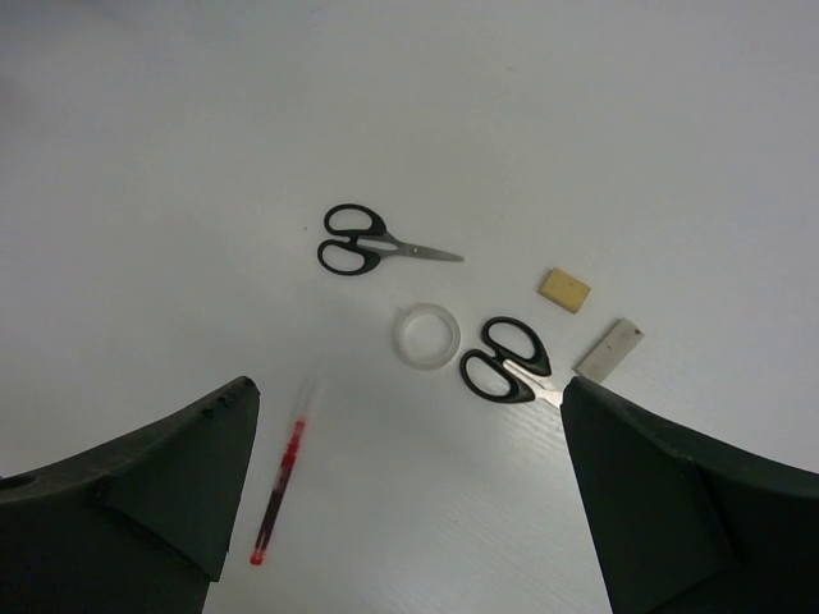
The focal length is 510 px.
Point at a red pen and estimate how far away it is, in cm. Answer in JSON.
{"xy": [311, 386], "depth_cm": 39.4}
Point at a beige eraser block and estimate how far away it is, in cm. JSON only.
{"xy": [561, 288], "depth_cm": 37.8}
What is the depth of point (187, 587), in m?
0.102
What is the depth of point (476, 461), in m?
0.375
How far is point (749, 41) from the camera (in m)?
0.404
